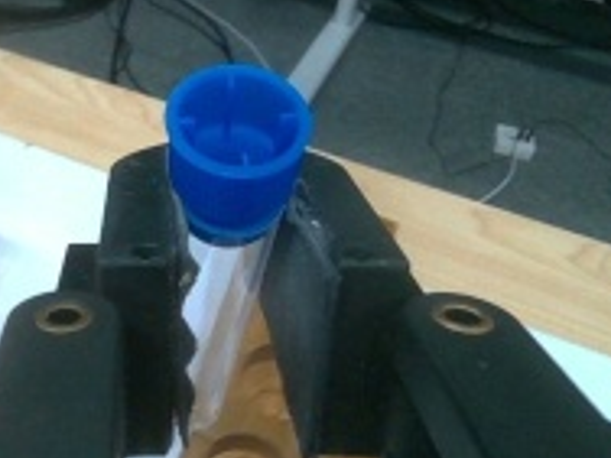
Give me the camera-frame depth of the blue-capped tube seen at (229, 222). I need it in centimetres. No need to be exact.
8 cm
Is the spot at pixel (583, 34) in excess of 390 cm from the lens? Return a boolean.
false
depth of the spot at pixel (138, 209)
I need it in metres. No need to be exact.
0.08 m
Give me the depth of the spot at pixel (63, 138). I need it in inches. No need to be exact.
16 in
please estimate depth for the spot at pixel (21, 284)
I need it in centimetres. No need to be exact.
30 cm
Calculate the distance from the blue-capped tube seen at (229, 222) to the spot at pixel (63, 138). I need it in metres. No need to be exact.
0.36 m
